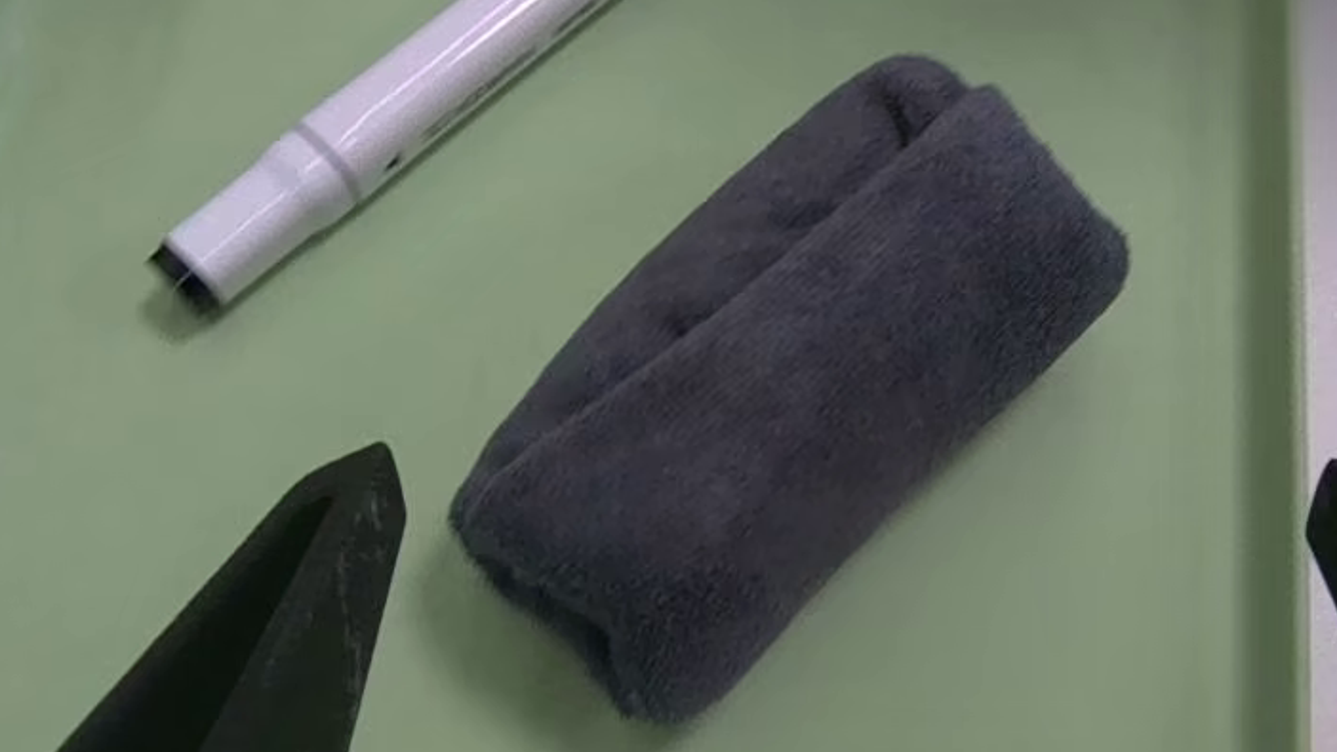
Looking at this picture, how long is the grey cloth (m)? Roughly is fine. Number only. 0.11
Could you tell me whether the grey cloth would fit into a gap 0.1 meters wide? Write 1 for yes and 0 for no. 1
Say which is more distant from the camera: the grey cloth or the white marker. white marker
